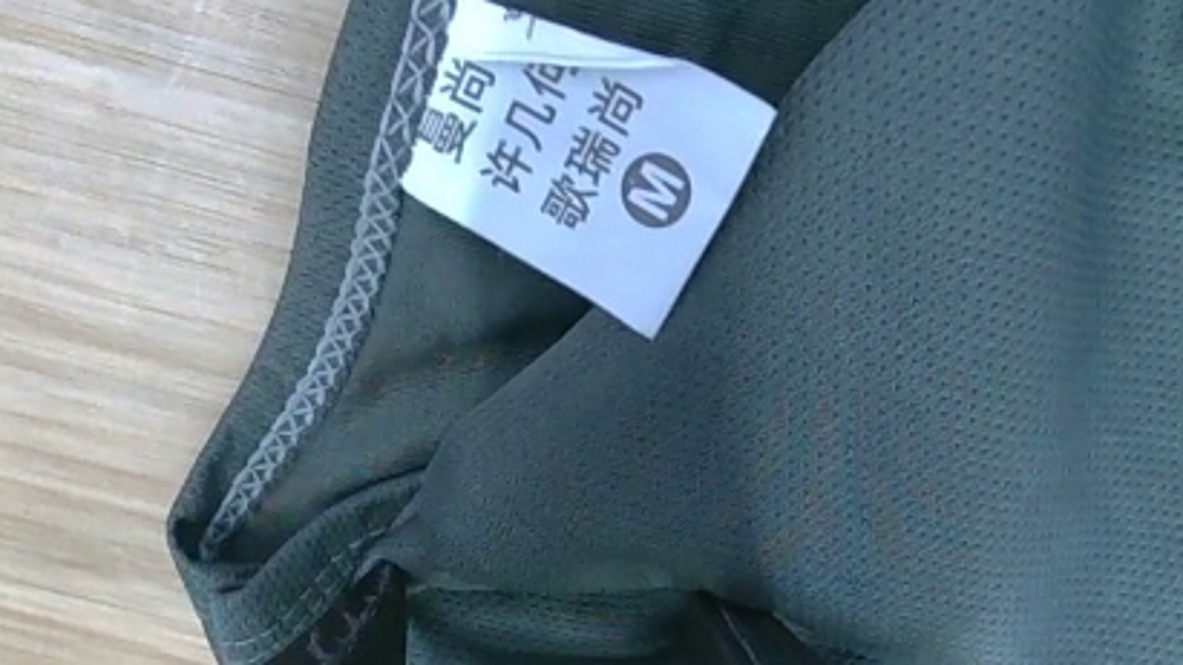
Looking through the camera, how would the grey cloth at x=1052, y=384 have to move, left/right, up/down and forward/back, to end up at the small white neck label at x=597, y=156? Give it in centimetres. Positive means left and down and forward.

5.2, -2.4, -0.8

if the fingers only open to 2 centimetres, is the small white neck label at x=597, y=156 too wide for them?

yes

